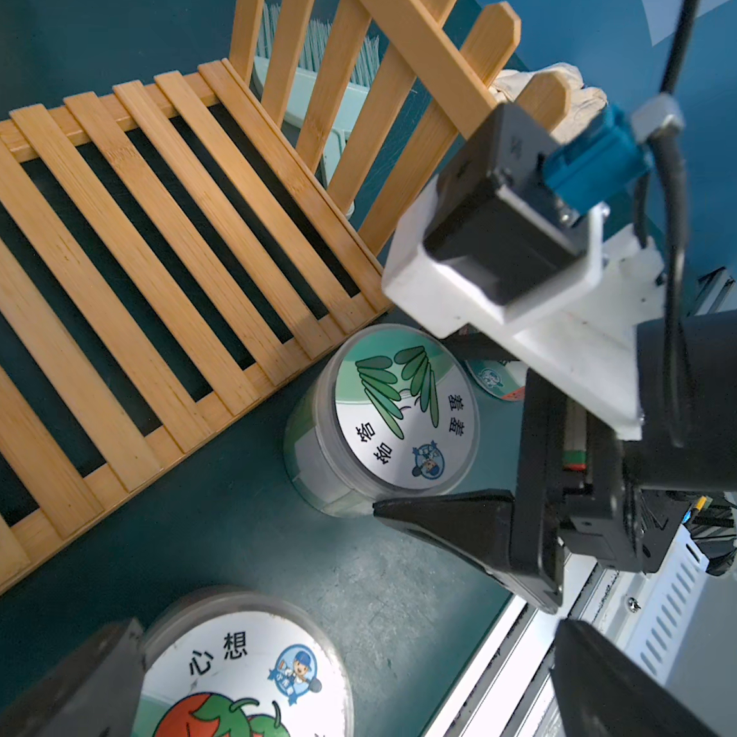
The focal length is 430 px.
The lateral shift required before the jaws line up with the red-label jar @ (x=247, y=674) is 3 centimeters to the left.
Along where the gripper points, the separation between its tips and the red-label jar @ (x=247, y=674) is 3 centimeters.
Going by the hand-eye camera, the hand must shift toward the red-label jar @ (x=247, y=674) down.
